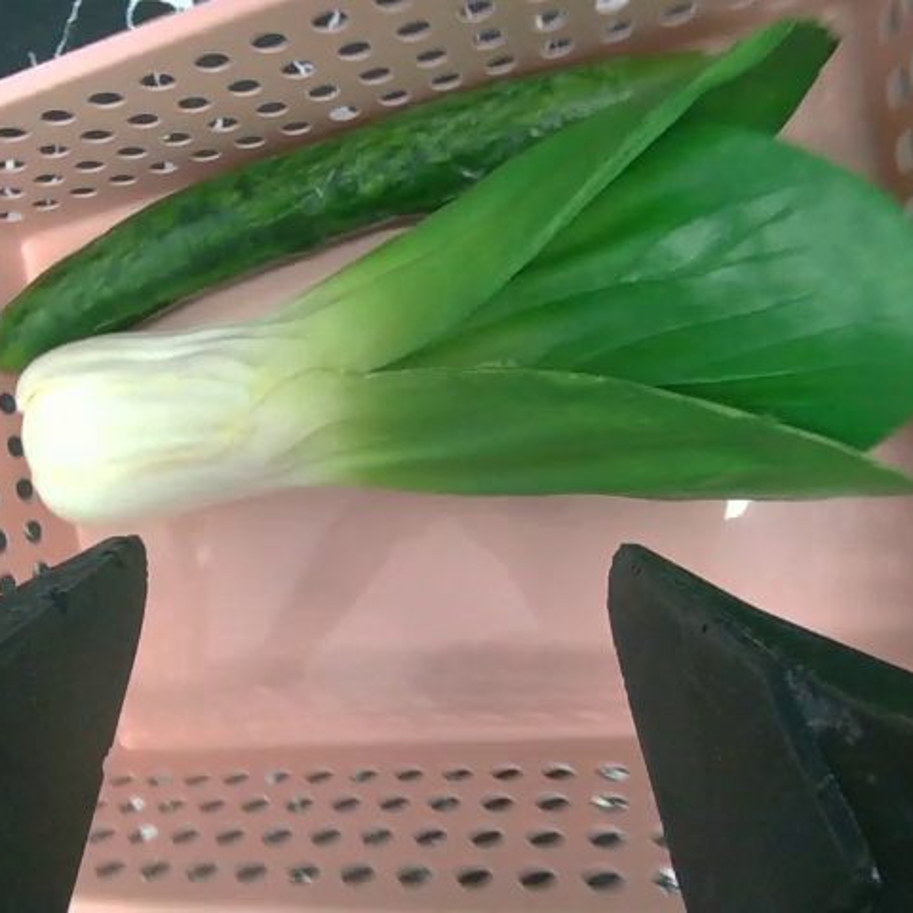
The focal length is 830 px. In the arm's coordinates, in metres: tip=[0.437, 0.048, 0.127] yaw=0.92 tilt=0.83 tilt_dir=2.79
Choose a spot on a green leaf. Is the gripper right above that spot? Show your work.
Green leaf: pixel (740, 286)
Spot straight below the gripper: (489, 490)
Error right in the image ≈ 0.063 m
Error up in the image ≈ 0.051 m
Image right, in the arm's axes = (cos(yaw), sin(yaw)) = (cos(0.92), sin(0.92)) = (0.606, 0.796)
Image up, in the arm's axes = (-sin(yaw), cos(yaw)) = (-0.796, 0.606)
Move = error right · image right + error up · image up = 0.063 · (0.606, 0.796) + 0.051 · (-0.796, 0.606) = (-0.002, 0.081) m
Target = tip + move = (0.437, 0.048) + (-0.002, 0.081) = (0.435, 0.129) m
Length of the move = √((-0.002)² + 0.081²) = 0.081 m
Lined up (within 0.02 m)? 0.081 ≥ 0.02, so no
